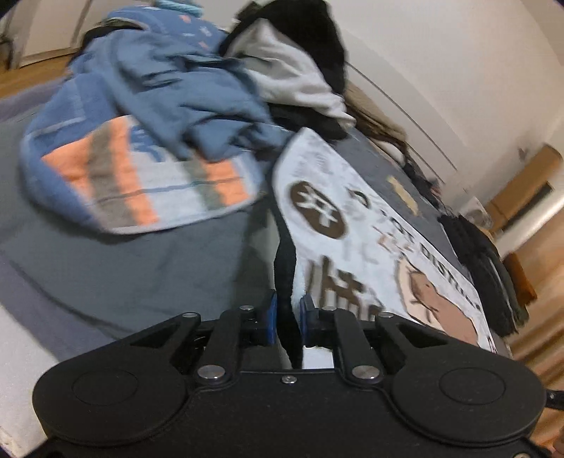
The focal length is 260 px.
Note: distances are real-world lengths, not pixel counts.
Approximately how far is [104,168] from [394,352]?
0.256 meters

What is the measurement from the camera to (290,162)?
46.3 centimetres

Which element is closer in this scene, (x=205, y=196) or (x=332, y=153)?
(x=205, y=196)

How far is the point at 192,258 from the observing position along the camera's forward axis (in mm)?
225

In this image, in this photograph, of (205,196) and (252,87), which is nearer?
(205,196)

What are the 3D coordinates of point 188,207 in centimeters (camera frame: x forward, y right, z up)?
(25.3, -10.2, 2.5)

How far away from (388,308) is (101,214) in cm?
37.1

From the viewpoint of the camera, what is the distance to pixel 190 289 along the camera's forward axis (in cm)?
20.4

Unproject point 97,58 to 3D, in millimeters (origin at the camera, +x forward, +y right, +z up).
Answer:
(222, -259, 235)

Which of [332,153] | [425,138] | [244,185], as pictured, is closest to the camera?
[244,185]

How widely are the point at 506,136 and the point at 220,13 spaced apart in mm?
2517

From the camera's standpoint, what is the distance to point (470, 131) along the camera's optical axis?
169.0cm

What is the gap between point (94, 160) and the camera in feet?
0.606

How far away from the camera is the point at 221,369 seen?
0.198 ft

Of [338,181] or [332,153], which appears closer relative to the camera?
[338,181]

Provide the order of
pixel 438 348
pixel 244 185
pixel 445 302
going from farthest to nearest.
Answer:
pixel 445 302 → pixel 244 185 → pixel 438 348

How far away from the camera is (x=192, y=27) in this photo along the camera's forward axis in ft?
2.068

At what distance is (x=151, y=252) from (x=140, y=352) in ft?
0.520

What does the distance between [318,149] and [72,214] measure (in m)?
0.546

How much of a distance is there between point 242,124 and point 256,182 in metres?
0.084

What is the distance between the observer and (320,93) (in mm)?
633

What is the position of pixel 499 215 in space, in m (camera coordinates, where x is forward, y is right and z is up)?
(1.793, 1.859, 0.154)

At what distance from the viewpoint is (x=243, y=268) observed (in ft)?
0.832
